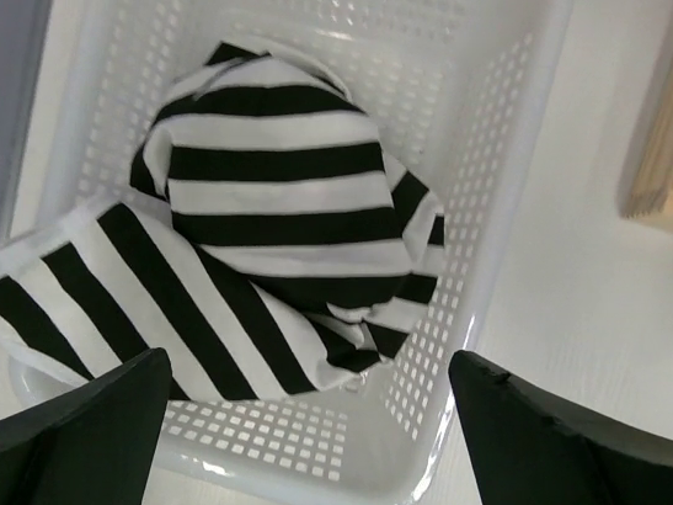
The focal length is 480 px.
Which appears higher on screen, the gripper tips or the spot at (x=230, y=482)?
In the image, the gripper tips appear higher than the spot at (x=230, y=482).
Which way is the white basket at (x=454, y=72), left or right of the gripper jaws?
That's right.
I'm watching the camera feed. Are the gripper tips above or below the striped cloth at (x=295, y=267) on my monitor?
In the image, the gripper tips are below the striped cloth at (x=295, y=267).
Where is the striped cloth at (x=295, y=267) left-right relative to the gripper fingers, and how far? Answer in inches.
It's 0.5 inches left.
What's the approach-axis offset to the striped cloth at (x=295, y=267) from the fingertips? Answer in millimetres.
That'd be 106 millimetres.
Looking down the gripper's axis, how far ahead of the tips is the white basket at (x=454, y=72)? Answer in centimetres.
That'd be 27.7 centimetres.
